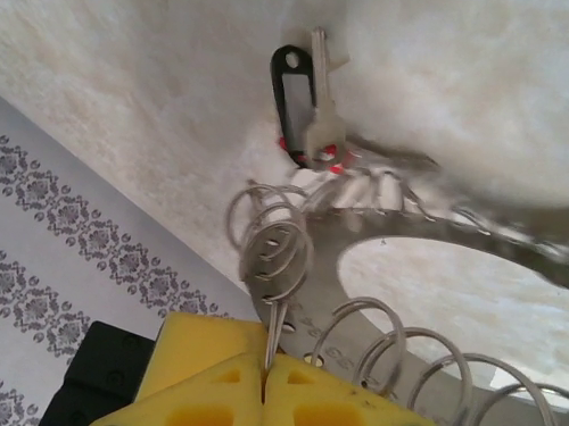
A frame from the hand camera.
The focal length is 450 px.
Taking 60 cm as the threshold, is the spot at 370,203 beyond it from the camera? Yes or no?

No.

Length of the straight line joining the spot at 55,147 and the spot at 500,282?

67.1 cm.

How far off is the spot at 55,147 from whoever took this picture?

68.7 cm.

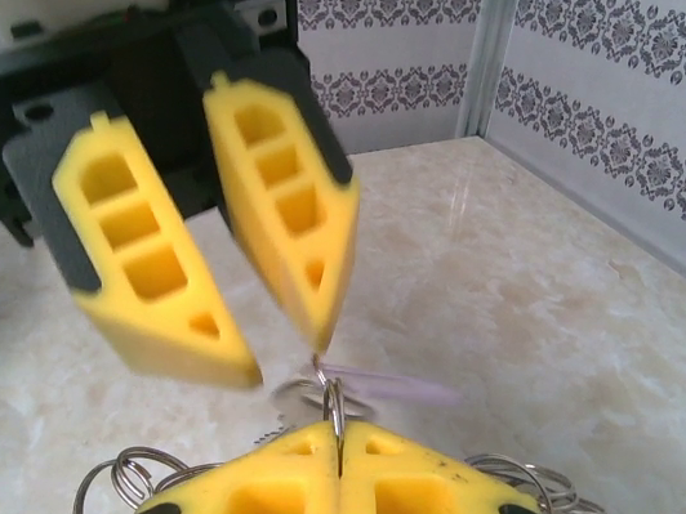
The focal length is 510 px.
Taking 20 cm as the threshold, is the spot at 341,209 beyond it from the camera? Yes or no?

No.

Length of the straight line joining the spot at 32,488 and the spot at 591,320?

49.2 cm.

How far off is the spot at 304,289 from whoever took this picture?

10.9 cm.

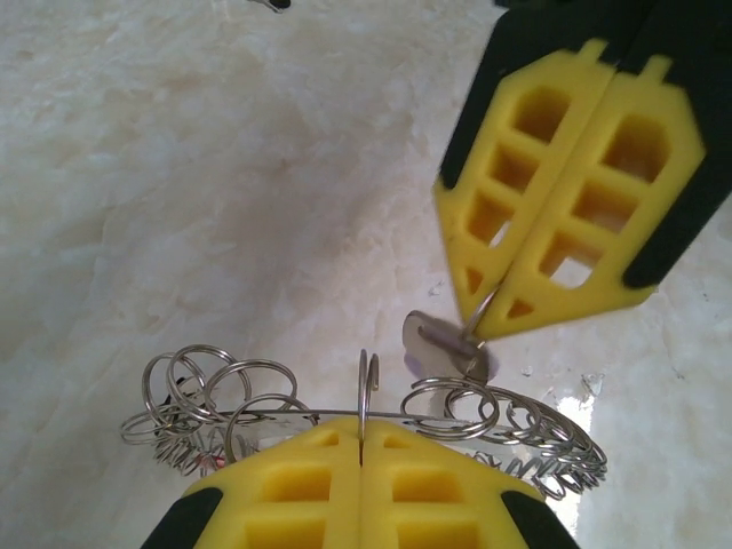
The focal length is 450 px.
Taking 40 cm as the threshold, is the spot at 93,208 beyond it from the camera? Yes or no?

No.

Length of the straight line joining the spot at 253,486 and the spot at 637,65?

9.3 cm.

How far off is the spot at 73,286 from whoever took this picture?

28.8 cm.

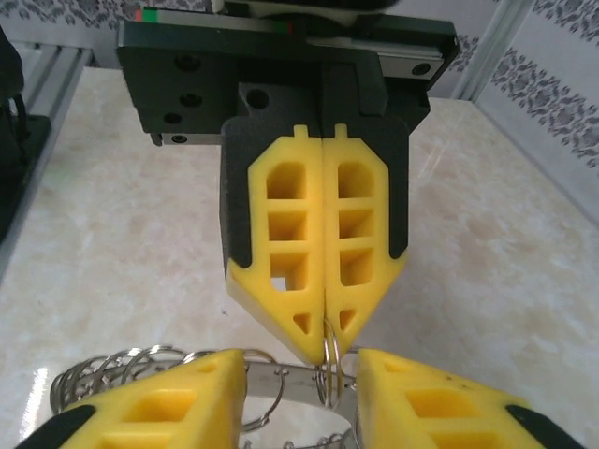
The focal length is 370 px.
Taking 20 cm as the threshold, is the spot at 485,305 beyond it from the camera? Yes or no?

Yes.

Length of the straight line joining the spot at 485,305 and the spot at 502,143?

38.8 cm.

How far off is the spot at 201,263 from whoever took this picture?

34.7 cm.

